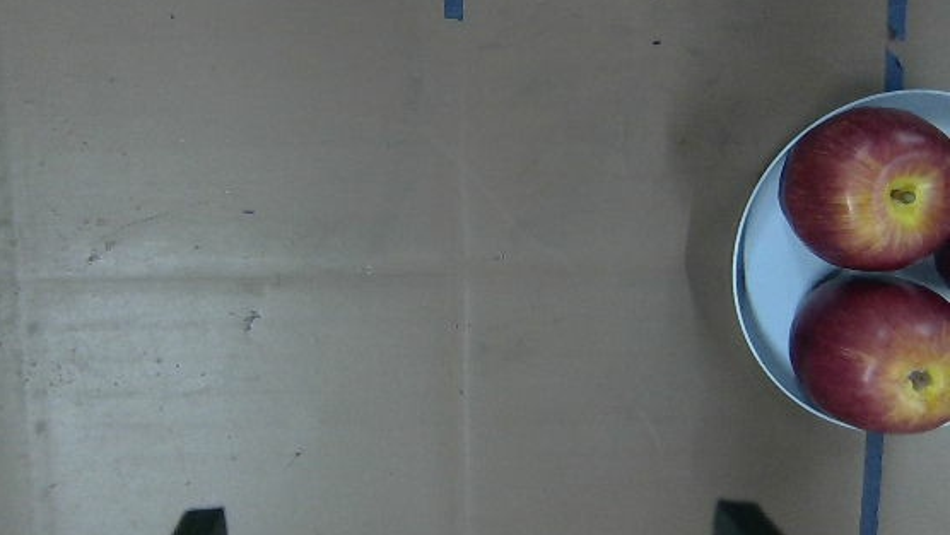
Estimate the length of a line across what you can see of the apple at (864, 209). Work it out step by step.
Actual span ≈ 7.6 cm
Endpoints: (864, 108), (864, 269)
Span in pixels = 269 − 108 = 161 px
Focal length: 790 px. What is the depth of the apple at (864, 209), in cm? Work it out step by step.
Distance = focal length × actual span ÷ span in pixels = 790 × 7.6 ÷ 161 = 37.3 cm
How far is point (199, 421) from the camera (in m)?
0.453
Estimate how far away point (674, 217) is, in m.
0.435
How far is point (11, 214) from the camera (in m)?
0.442
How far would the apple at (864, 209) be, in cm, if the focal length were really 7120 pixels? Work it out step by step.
Distance = focal length × actual span ÷ span in pixels = 7120 × 7.6 ÷ 161 = 336.1 cm
